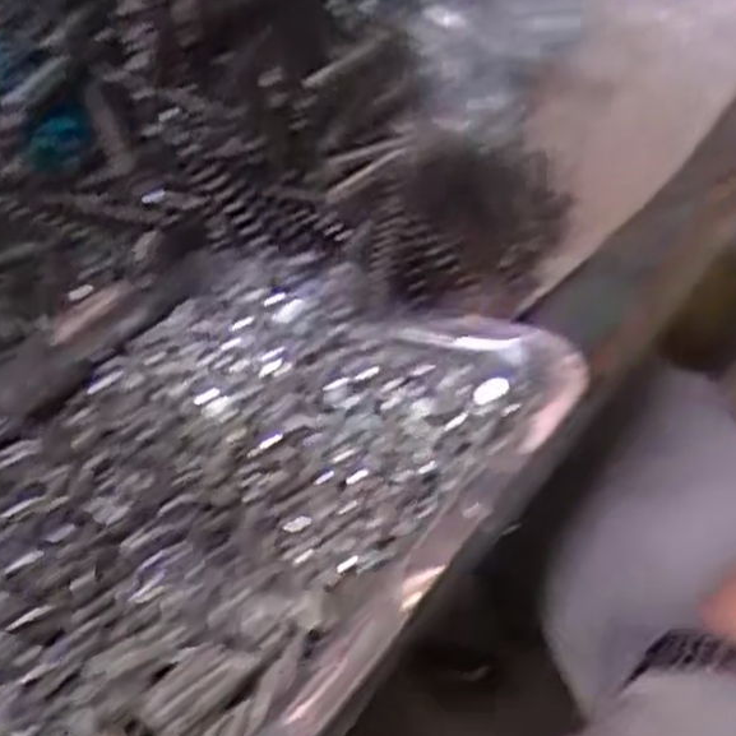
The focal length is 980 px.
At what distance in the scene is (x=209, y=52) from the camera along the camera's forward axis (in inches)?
16.81

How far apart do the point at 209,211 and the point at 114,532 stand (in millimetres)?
162

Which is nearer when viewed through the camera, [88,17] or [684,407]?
[88,17]

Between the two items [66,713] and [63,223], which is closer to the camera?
[66,713]

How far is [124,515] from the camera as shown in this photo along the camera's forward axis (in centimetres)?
29.4

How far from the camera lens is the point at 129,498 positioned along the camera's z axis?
11.82 inches

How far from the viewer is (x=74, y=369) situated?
0.378 metres

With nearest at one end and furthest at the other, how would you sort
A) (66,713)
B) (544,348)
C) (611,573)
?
(66,713), (544,348), (611,573)

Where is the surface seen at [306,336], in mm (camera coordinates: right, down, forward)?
(-24, -11, 389)

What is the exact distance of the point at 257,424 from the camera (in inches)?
14.00

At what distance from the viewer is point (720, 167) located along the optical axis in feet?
1.816

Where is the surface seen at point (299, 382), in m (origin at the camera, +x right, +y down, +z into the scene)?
(-0.025, 0.007, 0.370)

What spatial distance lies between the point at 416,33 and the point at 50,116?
0.233 metres

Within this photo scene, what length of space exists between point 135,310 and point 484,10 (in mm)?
354

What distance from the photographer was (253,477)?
1.131 ft

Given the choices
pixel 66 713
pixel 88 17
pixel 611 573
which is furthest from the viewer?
pixel 611 573

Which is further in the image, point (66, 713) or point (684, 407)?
point (684, 407)

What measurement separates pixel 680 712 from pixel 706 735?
11 millimetres

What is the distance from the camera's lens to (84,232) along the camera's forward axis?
404 millimetres

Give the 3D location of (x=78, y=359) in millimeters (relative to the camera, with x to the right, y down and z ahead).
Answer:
(-109, -2, 381)

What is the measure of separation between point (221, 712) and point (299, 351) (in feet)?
0.514

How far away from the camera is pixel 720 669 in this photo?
0.280 meters
